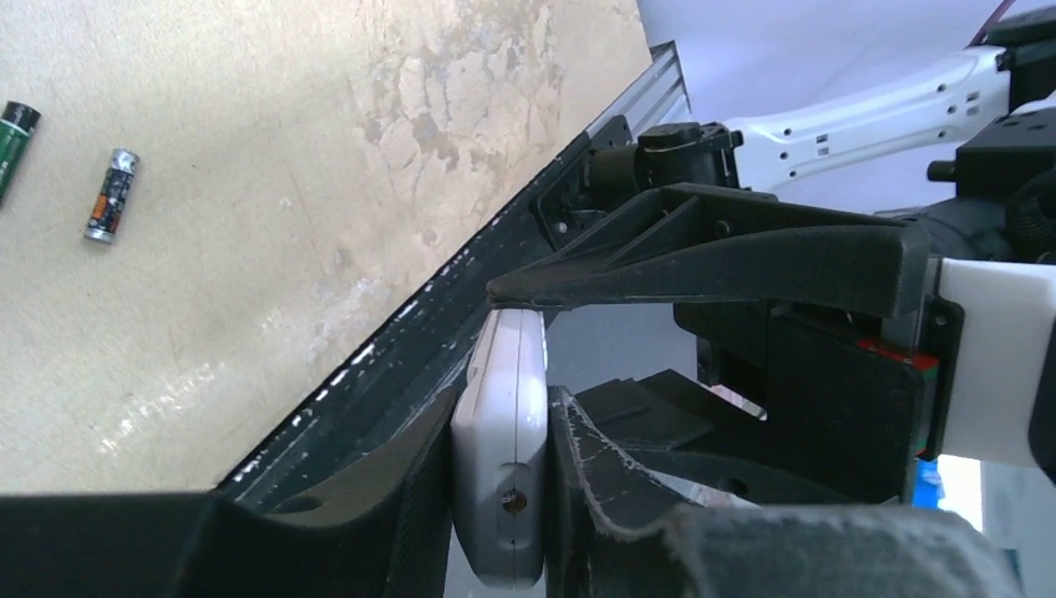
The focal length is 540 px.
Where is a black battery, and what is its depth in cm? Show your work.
Position in the image: (103, 221)
Endpoints: (97, 241), (127, 150)
Size in the image = √((127 - 97)² + (241 - 150)²) = 96 px
Physical size ≈ 4.2 cm
Depth = focal length · physical size / size in the image = 540 · 4.2 / 96 = 23.6 cm
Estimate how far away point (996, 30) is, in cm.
38.6
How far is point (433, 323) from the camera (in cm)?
38.7
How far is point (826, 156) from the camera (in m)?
0.427
